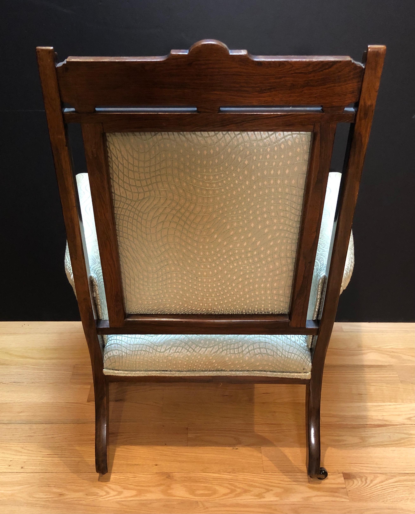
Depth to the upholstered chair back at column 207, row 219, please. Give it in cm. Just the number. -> 139.7
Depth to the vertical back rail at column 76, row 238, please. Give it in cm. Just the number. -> 143.7
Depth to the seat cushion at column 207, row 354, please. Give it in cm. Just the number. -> 161.5
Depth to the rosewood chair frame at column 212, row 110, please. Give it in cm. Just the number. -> 126.8
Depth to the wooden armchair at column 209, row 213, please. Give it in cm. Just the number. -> 138.7
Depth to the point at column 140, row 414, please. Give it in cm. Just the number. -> 202.2
